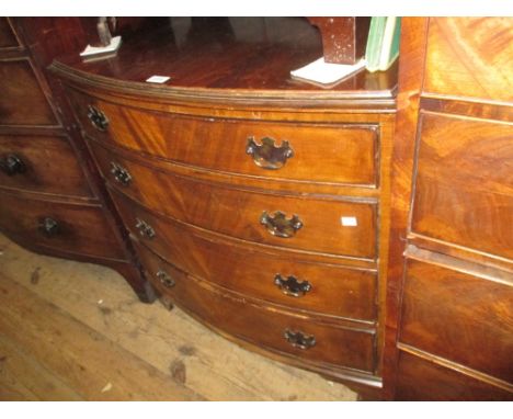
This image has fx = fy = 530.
The green folder is at a depth of 106.0cm.
Measured from the camera, the closer of the surface at (402,328) and the white card on surface near (327,71) is the white card on surface near (327,71).
The straight-line distance between the white card on surface near (327,71) and the green folder near (383,43) is 12.4cm.
